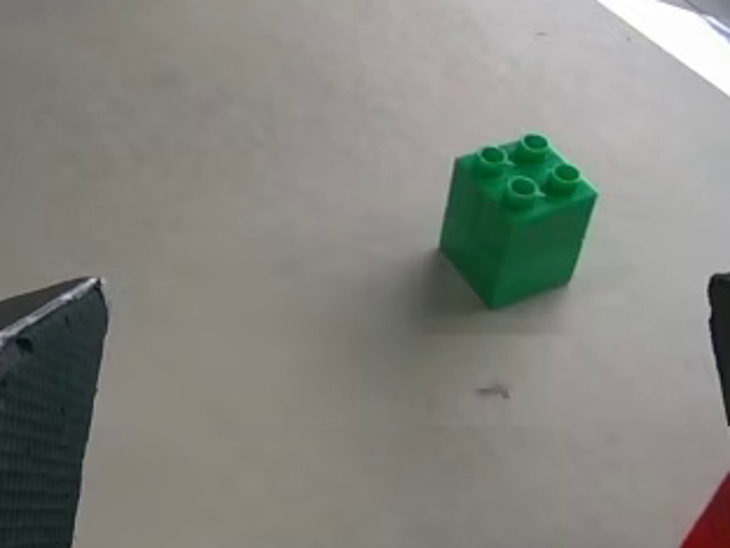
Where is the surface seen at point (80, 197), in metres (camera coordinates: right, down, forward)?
(-0.091, -0.025, 0.293)

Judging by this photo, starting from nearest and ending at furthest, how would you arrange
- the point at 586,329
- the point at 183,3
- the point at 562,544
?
the point at 562,544 → the point at 586,329 → the point at 183,3

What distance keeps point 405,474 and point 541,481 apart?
35 millimetres

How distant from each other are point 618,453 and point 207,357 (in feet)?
0.369

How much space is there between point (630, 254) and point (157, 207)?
15.2 cm

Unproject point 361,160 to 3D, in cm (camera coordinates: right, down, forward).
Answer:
(-0.1, -4.0, 31.8)

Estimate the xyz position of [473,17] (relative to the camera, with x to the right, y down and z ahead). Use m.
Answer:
(0.046, -0.109, 0.388)

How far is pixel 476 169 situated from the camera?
0.868 ft

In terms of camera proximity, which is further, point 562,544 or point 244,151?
point 244,151

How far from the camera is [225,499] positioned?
0.226 m

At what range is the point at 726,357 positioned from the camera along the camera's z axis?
9.9 centimetres

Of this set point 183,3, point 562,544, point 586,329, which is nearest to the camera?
point 562,544

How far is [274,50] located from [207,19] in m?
0.034

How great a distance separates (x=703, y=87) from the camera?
14.49 inches

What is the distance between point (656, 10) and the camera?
407 mm

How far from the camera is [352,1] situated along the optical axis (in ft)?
1.270

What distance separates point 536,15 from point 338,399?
22.1cm

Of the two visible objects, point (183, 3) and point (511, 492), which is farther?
point (183, 3)

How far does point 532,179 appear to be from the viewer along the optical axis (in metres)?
0.265

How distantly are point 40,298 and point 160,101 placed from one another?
253 millimetres

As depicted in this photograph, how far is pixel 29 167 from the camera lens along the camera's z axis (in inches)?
11.82

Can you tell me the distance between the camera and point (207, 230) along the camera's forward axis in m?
0.288

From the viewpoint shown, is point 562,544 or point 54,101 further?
point 54,101
